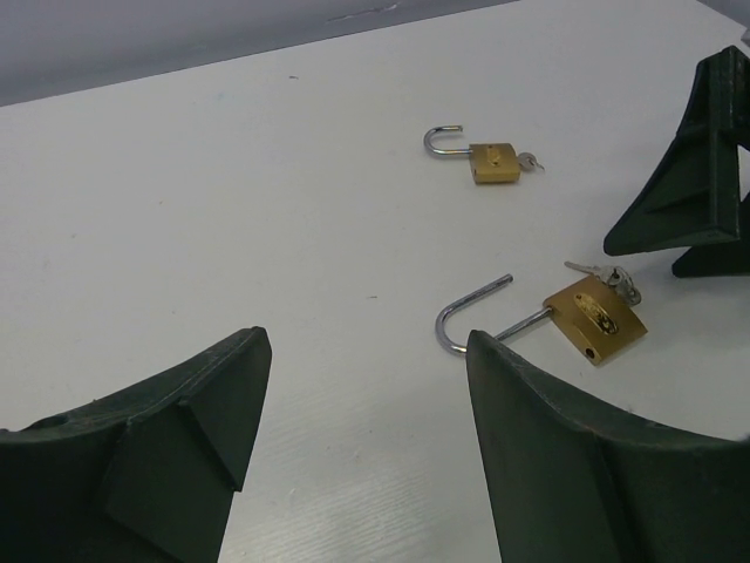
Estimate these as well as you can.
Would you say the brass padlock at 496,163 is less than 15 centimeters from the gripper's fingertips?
Nope.
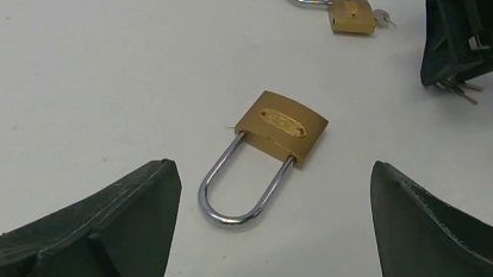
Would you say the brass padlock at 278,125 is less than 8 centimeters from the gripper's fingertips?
Nope.
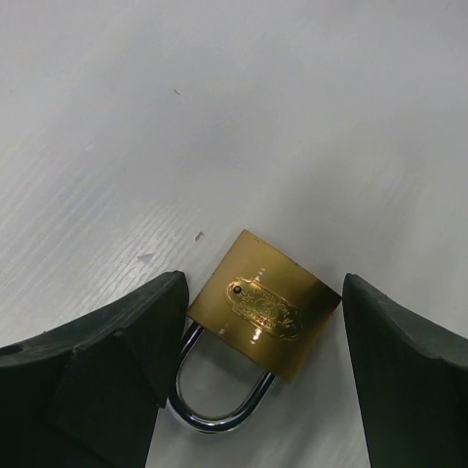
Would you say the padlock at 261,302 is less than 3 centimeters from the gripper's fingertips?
Yep.
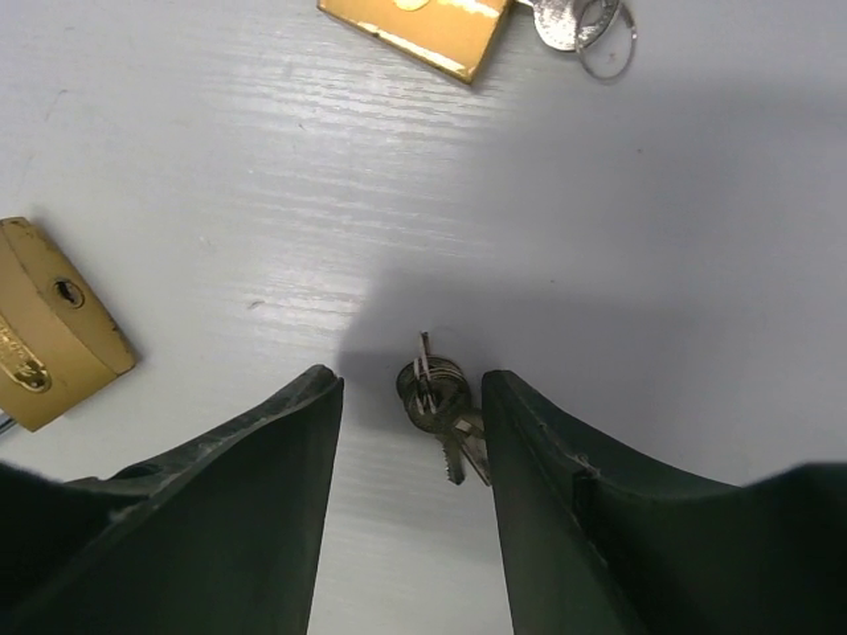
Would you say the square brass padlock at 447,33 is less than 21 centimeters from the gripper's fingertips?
Yep.
